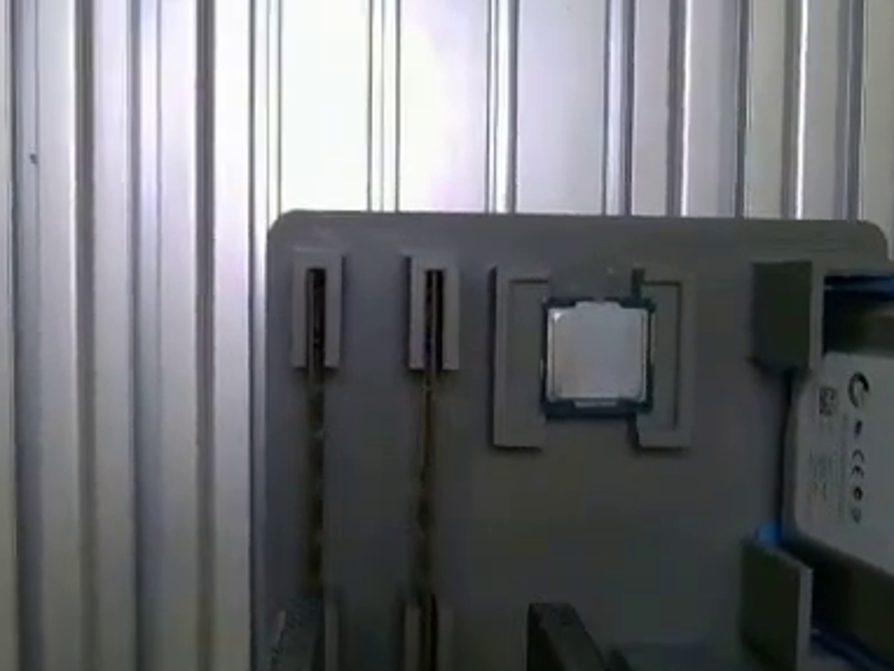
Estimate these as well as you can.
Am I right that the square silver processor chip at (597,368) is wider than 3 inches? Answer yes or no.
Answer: no
